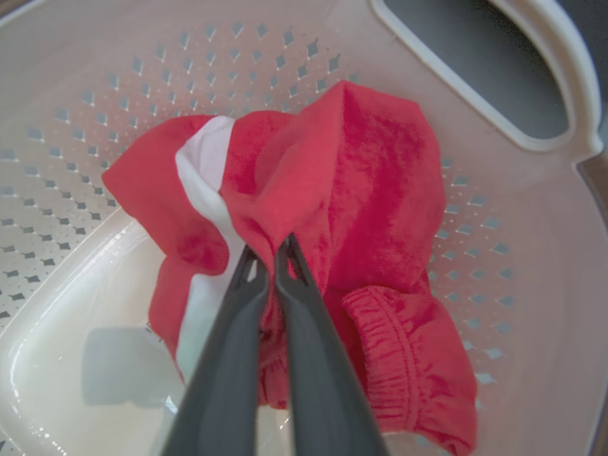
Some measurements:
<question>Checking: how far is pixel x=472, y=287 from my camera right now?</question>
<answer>roughly 6.3 in</answer>
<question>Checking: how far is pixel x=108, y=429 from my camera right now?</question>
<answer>roughly 7.0 in</answer>
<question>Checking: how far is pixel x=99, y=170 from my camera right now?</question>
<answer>roughly 6.0 in</answer>
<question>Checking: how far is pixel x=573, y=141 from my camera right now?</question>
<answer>roughly 4.3 in</answer>
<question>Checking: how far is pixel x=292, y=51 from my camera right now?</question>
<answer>roughly 5.4 in</answer>
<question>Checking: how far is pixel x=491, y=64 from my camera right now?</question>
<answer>roughly 4.3 in</answer>
